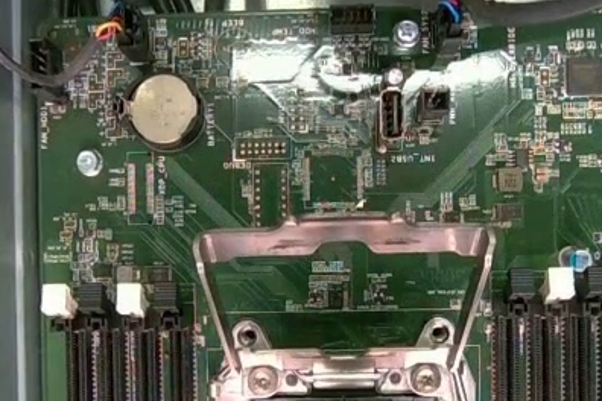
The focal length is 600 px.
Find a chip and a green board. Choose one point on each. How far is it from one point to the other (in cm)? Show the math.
Chip: at (586, 81), depth ≈ 17.4 cm
Green board: at (558, 149), depth ≈ 17.4 cm
Offset across the image ≈ 2.1 cm
Depth offset = 17.4 − 17.4 = 0.0 cm
Straight-line distance = √(offset across the image² + depth offset²) = √(2.1² + 0.0²) = 2.1 cm
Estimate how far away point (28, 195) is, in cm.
17.6
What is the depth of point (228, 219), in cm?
17.7
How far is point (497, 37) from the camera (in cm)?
17.5
